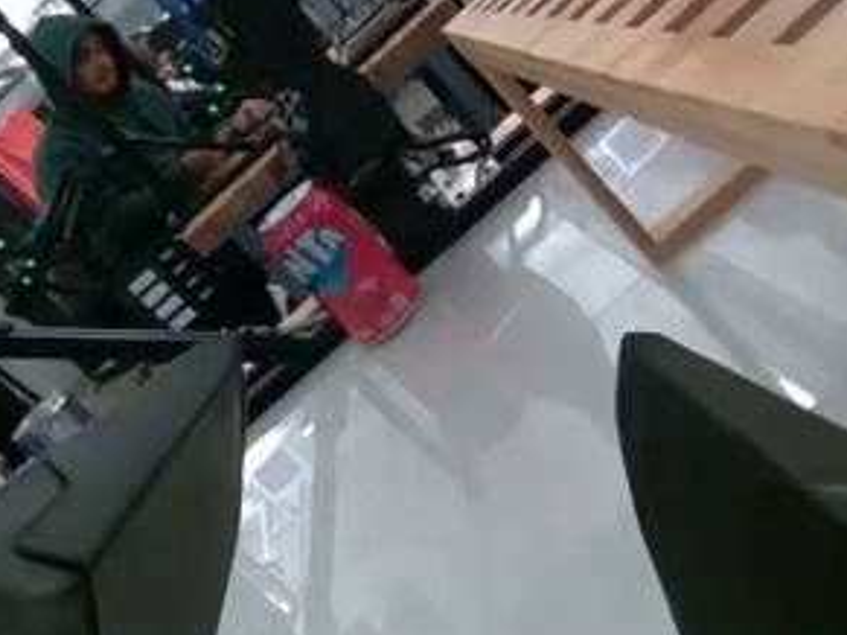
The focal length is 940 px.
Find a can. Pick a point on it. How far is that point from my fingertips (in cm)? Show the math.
Where the fingertips would meet: pixel (445, 374), depth: about 10.9 cm
Can: pixel (321, 243), depth: about 70.1 cm
Ahead = object depth - fingertip depth = 70.1 - 10.9 = 59.2 cm
Right of the fingertips: about -3.5 cm
Down from the fingertips: about 0.3 cm
Distance = sqrt(ahead^2 + right^2 + down^2) = sqrt(59.2^2 + (-3.5)^2 + 0.3^2) = 59.3 cm
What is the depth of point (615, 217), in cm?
50.4
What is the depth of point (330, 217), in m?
0.70
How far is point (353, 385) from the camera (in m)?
0.69
